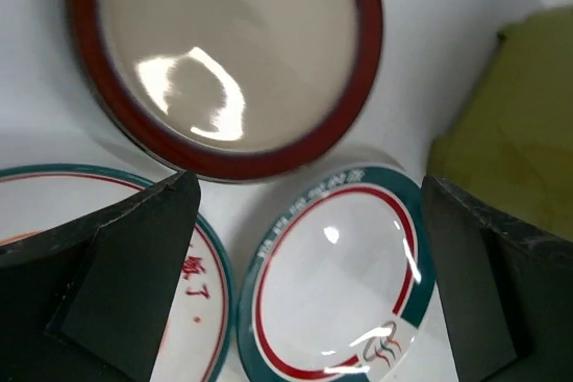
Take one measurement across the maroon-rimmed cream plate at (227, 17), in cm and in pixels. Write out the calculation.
True size ~ 20.1 cm
Edge pixels: (72, 32), (381, 32)
Apparent size = 381 - 72 = 309 px
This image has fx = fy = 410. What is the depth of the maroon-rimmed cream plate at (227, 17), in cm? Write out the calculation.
Distance from the camera = focal length * true size / apparent size = 410 * 20.1 / 309 = 26.7 cm
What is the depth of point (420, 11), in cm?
35.1
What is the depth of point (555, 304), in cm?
6.2
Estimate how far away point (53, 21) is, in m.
0.209
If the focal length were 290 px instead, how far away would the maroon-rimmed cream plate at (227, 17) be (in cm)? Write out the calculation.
Distance from the camera = focal length * true size / apparent size = 290 * 20.1 / 309 = 18.9 cm
